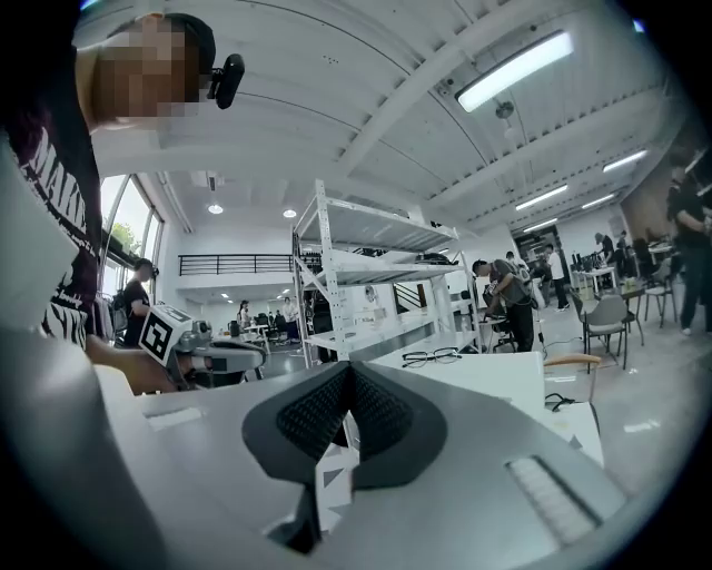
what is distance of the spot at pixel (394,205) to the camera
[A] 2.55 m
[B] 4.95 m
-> [A]
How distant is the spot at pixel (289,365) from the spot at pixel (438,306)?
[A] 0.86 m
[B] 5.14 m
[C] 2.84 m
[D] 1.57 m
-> [C]
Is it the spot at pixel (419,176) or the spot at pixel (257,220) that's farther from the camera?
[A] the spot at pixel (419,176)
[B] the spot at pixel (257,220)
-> [B]
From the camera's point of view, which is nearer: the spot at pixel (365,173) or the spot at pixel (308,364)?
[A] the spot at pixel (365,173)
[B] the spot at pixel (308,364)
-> [B]
